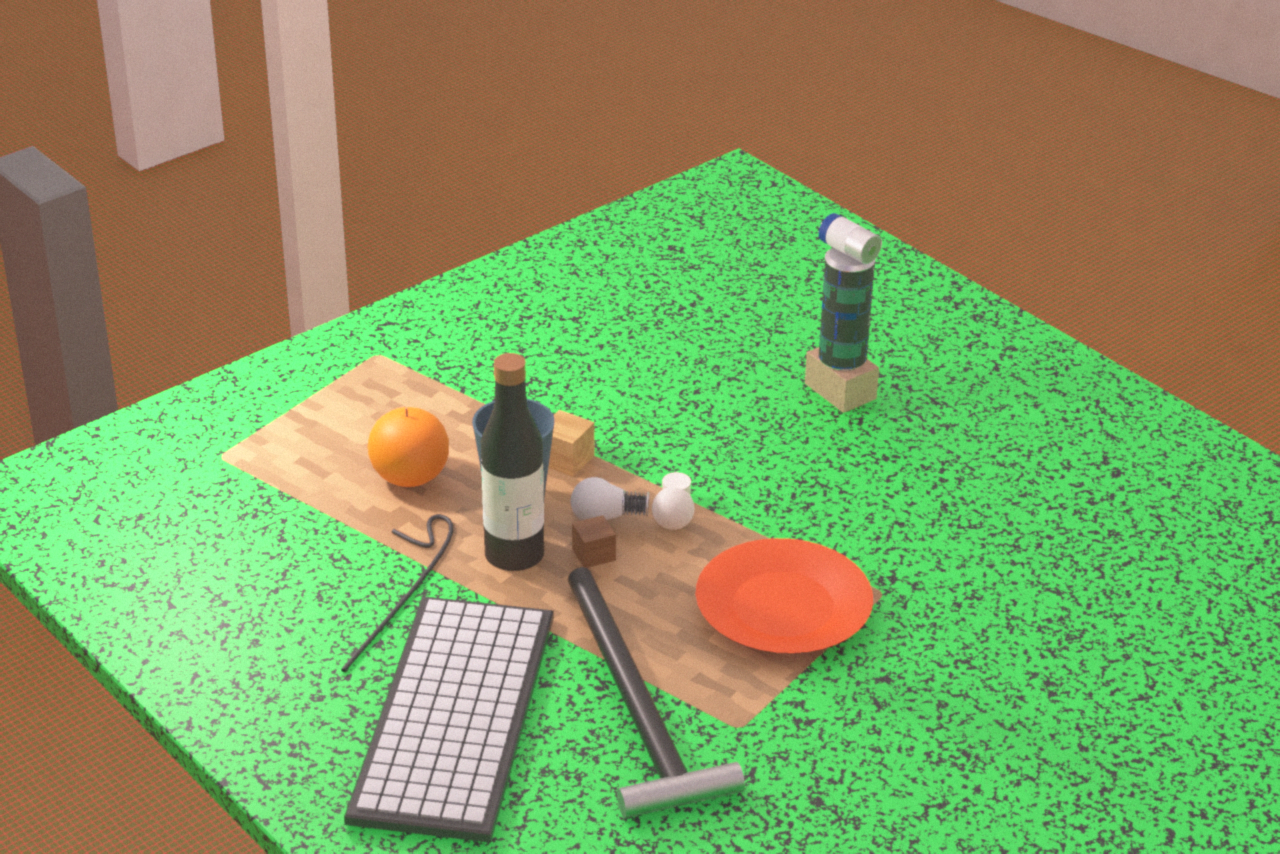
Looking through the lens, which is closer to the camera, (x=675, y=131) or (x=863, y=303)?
(x=863, y=303)

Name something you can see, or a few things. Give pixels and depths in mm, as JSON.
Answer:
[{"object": "cube", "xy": [593, 541], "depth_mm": 2350}, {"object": "keyboard", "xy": [451, 720], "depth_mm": 2162}]

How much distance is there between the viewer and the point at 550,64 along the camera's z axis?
17.052 feet

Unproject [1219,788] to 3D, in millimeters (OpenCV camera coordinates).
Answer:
(517, 323, 2128)

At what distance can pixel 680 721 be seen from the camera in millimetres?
2190

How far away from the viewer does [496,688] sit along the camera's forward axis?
220.1 centimetres

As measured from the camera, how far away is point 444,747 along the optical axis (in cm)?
213.4

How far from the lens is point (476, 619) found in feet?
7.467

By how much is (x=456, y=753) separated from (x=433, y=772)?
0.094 ft

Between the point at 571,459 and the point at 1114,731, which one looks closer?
the point at 1114,731

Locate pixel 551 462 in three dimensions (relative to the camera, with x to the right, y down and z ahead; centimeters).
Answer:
(-9.3, 3.7, 249.2)

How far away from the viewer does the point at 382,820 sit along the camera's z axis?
2.066 metres

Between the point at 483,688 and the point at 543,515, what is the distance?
0.225 metres

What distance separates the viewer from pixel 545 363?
8.714 feet

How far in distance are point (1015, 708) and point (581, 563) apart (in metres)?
0.455

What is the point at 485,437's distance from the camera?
229.1 cm

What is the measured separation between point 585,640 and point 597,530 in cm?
13.1

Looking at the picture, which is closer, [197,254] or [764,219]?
[764,219]
